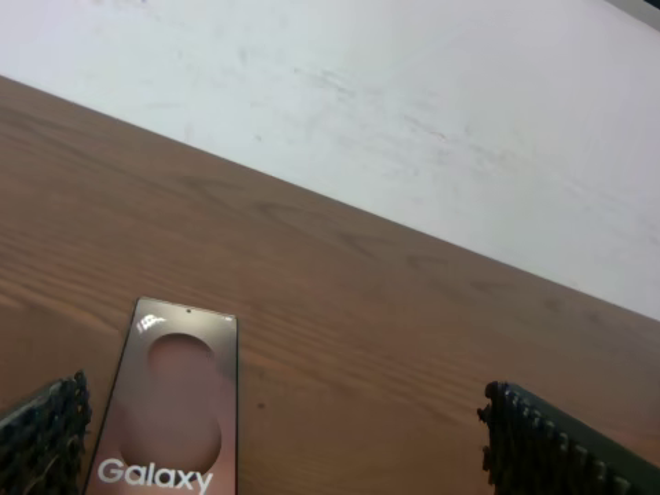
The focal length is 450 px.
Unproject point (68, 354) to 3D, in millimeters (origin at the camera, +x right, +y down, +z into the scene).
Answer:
(-160, 65, 260)

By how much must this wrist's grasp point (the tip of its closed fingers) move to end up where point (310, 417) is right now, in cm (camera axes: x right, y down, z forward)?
(-0.6, 8.3, 21.3)

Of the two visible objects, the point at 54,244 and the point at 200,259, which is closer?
the point at 54,244

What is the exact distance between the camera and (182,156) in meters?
0.54

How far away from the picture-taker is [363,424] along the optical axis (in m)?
0.33

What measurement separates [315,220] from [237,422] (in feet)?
1.05

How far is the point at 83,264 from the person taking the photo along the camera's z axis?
32.3 cm

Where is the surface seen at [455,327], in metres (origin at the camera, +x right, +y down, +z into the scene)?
(0.136, 0.088, 0.499)

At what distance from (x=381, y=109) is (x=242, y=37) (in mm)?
187

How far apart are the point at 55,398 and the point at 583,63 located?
679 millimetres

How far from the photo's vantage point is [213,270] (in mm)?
390

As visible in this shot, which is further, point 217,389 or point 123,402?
point 217,389

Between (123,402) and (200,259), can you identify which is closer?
(123,402)

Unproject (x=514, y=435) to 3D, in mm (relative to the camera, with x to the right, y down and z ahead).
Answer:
(34, 35, 86)

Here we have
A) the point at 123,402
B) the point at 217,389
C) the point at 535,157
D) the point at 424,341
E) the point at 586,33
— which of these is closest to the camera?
the point at 123,402

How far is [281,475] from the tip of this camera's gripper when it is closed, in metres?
0.20

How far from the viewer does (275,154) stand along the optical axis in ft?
1.90

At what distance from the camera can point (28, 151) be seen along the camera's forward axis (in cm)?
40.2

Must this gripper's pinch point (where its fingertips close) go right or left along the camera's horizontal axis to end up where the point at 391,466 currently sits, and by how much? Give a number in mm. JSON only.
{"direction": "right", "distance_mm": 49}

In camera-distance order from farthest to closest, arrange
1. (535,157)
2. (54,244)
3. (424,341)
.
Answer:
1. (535,157)
2. (424,341)
3. (54,244)

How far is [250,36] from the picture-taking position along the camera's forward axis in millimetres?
500

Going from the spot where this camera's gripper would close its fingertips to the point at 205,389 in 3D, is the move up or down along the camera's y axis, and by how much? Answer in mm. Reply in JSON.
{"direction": "down", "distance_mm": 59}

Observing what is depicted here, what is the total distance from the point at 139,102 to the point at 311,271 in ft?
0.97

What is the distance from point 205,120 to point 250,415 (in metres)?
0.39

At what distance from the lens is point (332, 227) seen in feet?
1.85

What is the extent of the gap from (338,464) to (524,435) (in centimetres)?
23.4

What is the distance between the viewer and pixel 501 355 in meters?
0.49
